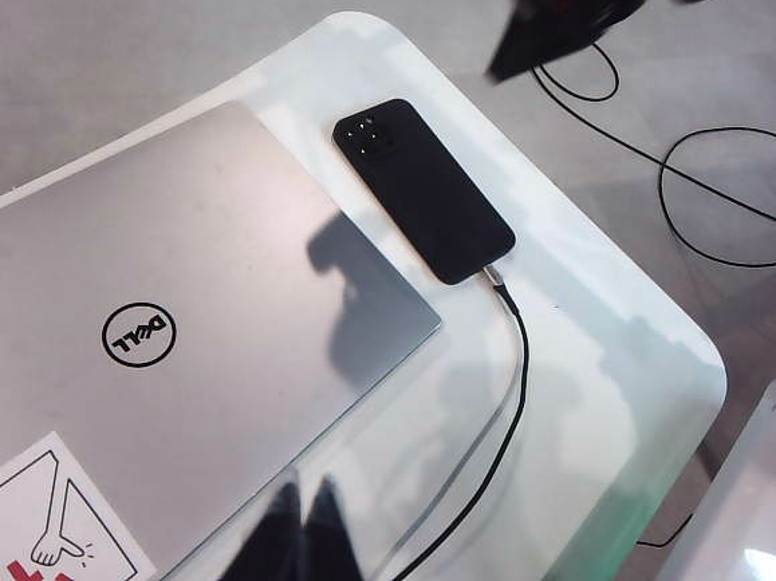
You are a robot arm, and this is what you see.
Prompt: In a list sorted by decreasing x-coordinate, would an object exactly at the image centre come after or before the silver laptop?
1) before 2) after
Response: 1

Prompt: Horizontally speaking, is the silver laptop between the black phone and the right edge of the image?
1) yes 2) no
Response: 2

